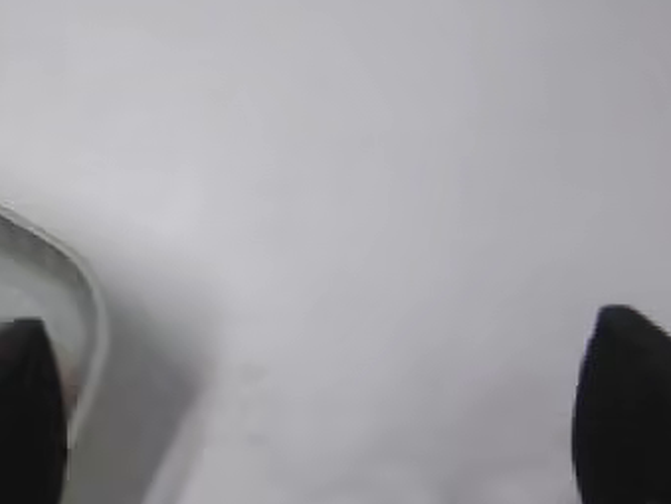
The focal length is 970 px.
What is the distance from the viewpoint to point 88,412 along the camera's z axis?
1.264 feet

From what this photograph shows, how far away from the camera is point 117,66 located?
0.41m

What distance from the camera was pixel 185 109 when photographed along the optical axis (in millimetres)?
413

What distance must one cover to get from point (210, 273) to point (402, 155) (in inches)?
3.79

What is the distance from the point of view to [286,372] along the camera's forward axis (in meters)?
0.41

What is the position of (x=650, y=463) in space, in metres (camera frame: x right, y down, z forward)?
(0.032, 0.022, 0.102)

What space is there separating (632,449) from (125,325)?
0.32 metres

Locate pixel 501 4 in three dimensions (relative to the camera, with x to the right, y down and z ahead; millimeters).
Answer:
(73, -109, 423)

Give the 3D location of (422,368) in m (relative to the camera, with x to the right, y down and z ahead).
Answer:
(0.036, 0.049, 0.410)

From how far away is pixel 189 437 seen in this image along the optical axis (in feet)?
1.32

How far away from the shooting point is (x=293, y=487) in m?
0.40

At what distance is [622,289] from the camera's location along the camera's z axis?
416 mm

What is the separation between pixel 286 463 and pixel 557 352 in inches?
4.81

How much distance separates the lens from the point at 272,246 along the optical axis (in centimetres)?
41.0

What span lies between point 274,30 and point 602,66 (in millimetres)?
145

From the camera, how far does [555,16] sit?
423mm

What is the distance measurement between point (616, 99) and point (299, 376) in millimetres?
182

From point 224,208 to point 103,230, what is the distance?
2.01 inches
